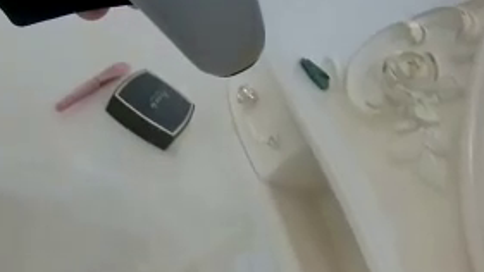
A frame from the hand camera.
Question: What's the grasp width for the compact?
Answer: 6.8 cm

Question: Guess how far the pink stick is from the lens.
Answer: 21.0 cm

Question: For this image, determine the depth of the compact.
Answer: 21.2 cm

